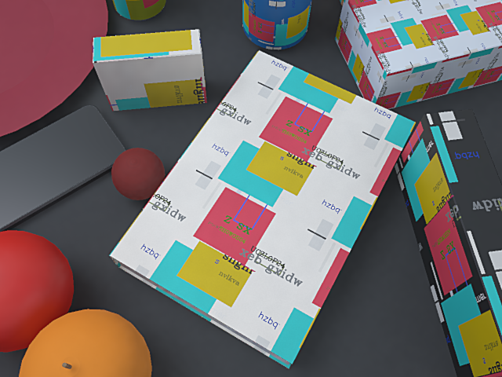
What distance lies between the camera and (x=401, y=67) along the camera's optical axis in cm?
42.0

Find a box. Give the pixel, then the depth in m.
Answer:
[150,69], 0.422 m

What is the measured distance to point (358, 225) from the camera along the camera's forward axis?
1.284 ft

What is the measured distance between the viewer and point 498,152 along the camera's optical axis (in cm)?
45.5

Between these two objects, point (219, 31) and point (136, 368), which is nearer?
point (136, 368)

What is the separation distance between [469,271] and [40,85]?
0.392m

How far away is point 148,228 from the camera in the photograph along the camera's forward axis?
1.272 feet

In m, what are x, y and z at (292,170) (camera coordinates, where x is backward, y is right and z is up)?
(-0.411, 0.034, 0.015)

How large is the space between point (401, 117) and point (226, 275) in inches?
7.95

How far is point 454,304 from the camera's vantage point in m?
0.361

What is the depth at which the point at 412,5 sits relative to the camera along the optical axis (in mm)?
450

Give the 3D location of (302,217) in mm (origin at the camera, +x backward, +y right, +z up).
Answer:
(-393, 40, -22)

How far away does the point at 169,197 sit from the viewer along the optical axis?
0.399 m

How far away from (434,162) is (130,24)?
0.329 meters

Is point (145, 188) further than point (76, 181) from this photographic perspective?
No

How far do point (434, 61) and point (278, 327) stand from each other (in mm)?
251

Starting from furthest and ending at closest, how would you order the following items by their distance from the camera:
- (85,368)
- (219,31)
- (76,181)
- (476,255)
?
(219,31) > (76,181) > (476,255) > (85,368)

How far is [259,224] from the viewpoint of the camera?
0.390m
